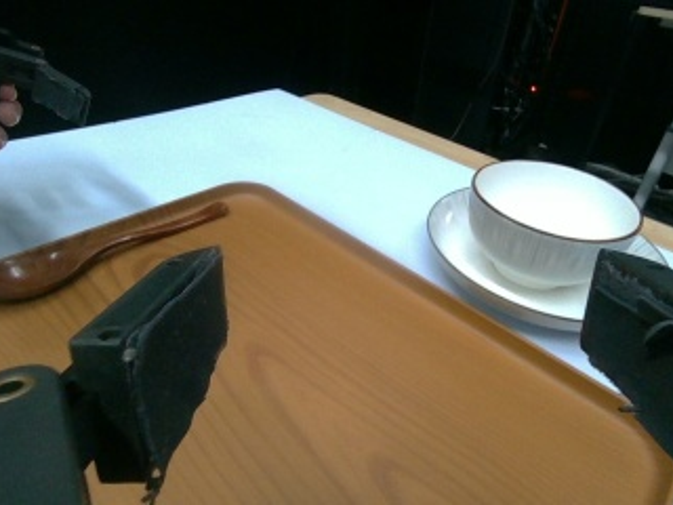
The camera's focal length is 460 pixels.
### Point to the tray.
(356, 369)

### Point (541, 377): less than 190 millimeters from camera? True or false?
false

